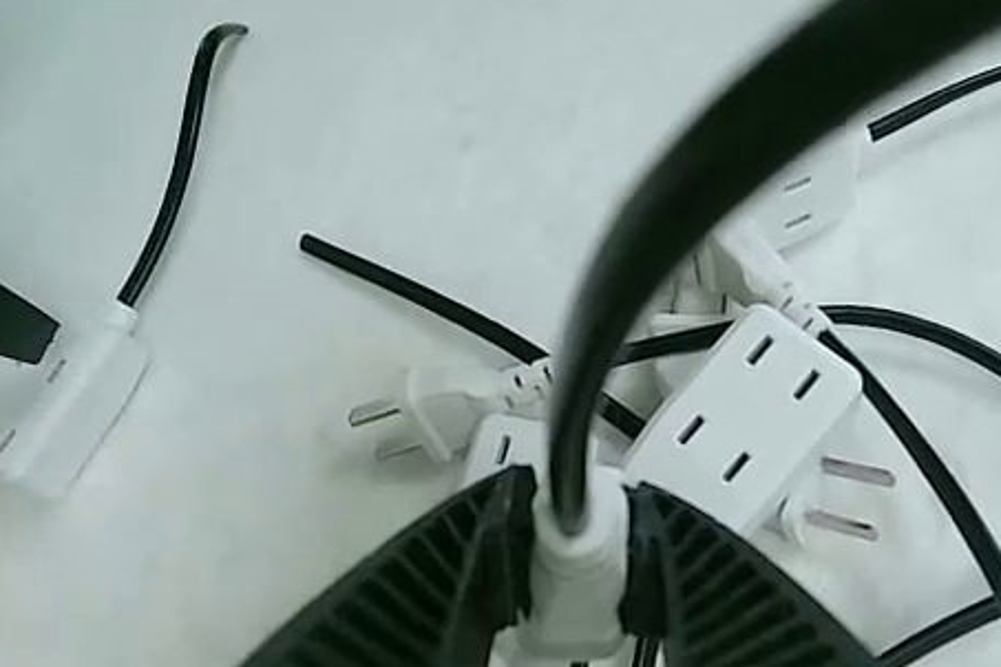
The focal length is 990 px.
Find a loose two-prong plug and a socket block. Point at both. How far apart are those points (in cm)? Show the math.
Loose two-prong plug: pixel (425, 422), depth ≈ 23.6 cm
Socket block: pixel (743, 414), depth ≈ 19.7 cm
Difference in the image plane ≈ 7.1 cm
Depth difference = 23.6 − 19.7 = 3.9 cm
Distance = √(difference in the image plane² + depth difference²) = √(7.1² + 3.9²) = 8.1 cm
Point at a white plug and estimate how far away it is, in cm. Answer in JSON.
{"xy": [566, 584], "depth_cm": 12.2}
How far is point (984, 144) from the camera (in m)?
0.26
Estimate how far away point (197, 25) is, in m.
0.34
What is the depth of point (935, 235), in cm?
25.2
